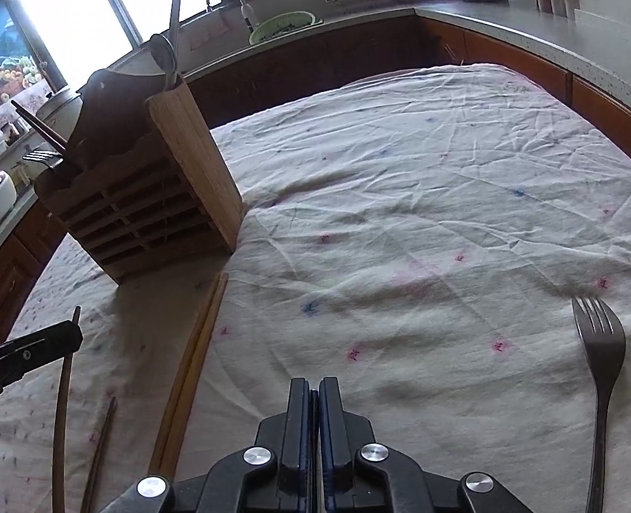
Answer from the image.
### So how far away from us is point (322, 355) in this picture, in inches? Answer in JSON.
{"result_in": 7.0}

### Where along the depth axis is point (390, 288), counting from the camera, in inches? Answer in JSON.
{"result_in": 7.6}

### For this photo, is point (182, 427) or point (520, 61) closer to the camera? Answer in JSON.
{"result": "point (182, 427)"}

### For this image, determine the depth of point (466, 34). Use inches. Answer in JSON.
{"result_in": 26.0}

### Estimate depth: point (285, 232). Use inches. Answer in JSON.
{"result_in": 10.4}

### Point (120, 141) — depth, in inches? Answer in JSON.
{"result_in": 9.2}

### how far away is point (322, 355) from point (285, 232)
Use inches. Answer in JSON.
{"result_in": 4.6}

